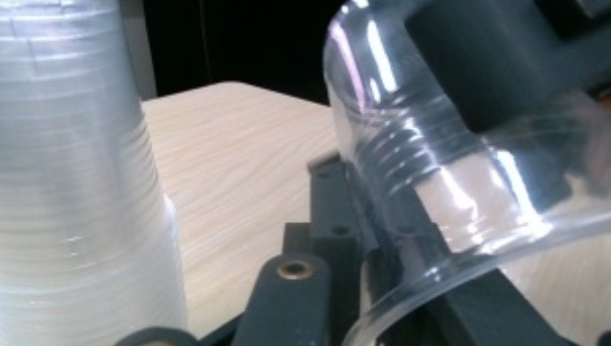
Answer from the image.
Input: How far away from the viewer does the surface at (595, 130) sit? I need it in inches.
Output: That's 2.9 inches.
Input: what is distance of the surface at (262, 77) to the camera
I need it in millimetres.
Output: Around 1098 millimetres.
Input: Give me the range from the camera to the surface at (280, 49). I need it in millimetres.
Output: About 1043 millimetres from the camera.
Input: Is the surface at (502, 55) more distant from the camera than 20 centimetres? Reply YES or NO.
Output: NO
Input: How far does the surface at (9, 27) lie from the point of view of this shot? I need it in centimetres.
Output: Roughly 11.2 centimetres.
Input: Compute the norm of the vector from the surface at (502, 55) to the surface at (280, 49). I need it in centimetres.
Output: Best guess: 101.7 centimetres.
